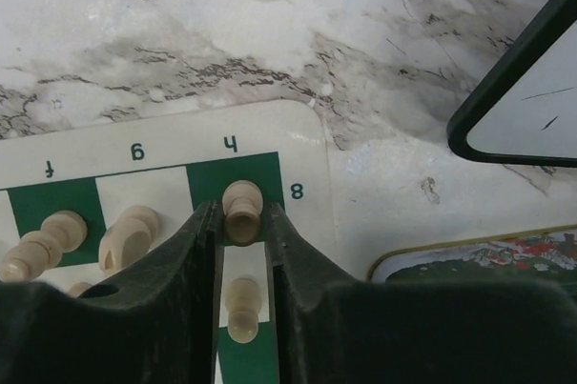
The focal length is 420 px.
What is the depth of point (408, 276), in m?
0.153
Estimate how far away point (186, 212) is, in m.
0.170
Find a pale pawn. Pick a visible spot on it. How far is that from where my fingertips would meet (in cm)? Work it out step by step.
Where the fingertips would meet: at (243, 210), depth ≈ 14.9 cm
Pale pawn: at (242, 303), depth ≈ 16.5 cm
Ahead = object depth - fingertip depth = 16.5 - 14.9 = 1.6 cm
Right of the fingertips ≈ -0.1 cm
Down from the fingertips ≈ 3.9 cm
Distance = √(ahead² + right² + down²) = √(1.6² + (-0.1)² + 3.9²) = 4.2 cm
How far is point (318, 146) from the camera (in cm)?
16.5
